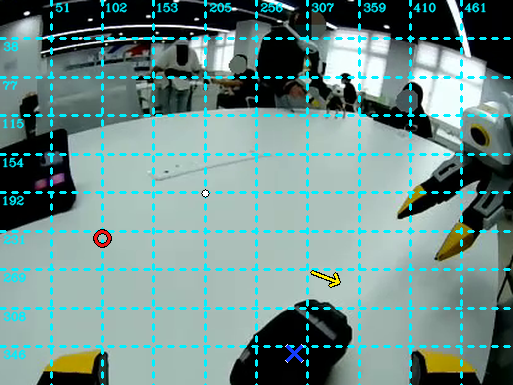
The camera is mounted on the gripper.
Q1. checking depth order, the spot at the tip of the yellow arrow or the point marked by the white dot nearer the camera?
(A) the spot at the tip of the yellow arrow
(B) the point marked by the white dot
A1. (A)

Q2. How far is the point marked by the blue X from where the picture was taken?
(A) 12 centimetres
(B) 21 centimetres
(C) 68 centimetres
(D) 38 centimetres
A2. (A)

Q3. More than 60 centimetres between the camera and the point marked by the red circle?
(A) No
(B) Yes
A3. (A)

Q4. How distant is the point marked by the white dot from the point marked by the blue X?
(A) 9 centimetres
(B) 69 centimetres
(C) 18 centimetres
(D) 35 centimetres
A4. (D)

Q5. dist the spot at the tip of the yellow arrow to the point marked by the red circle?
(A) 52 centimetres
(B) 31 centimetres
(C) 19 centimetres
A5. (B)

